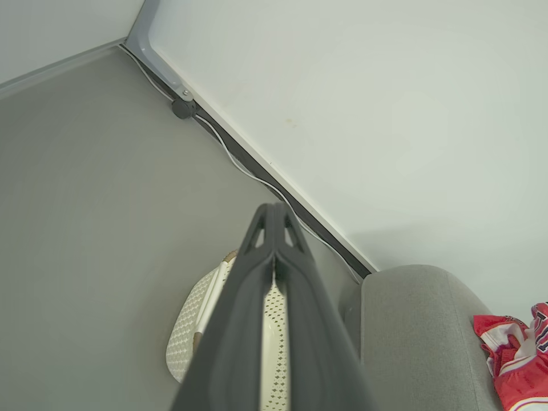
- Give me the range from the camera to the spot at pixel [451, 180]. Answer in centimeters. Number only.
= 66.1
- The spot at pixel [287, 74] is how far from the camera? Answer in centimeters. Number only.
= 59.0
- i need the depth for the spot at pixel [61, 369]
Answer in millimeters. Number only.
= 343
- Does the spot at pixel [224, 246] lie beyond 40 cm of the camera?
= yes
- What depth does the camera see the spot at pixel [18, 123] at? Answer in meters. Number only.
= 0.419
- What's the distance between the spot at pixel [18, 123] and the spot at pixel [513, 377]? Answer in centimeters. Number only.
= 90.9
